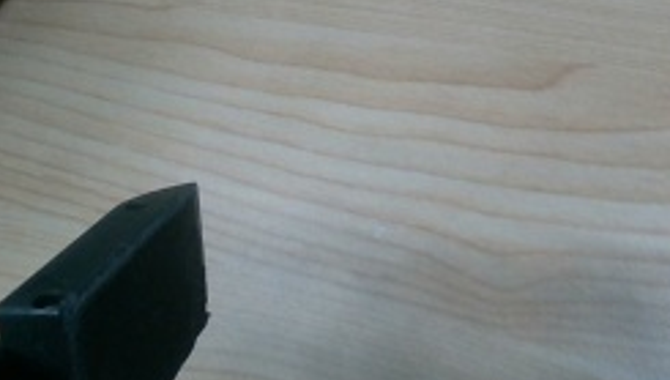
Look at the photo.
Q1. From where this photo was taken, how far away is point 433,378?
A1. Approx. 11.9 centimetres.

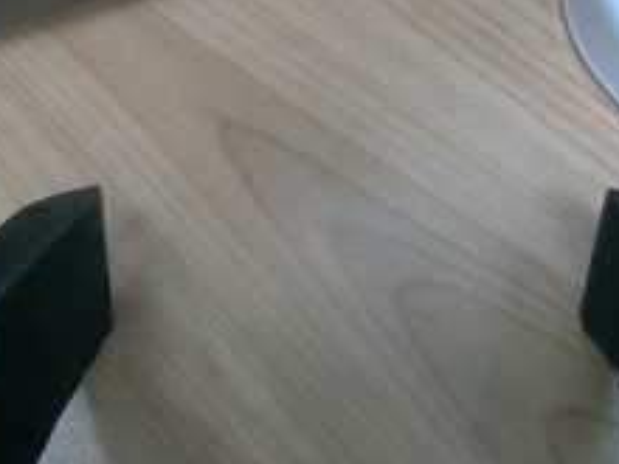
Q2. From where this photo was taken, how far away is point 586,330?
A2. Approx. 10.1 centimetres.

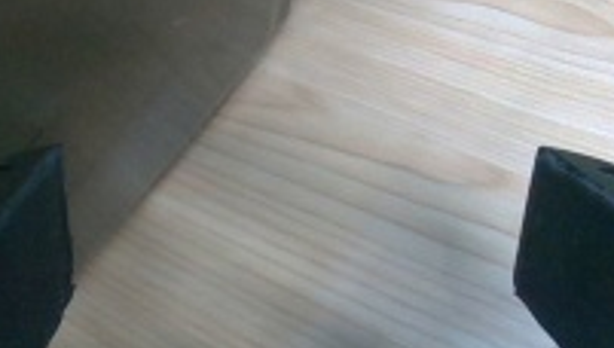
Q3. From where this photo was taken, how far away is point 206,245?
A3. Approx. 14.4 centimetres.

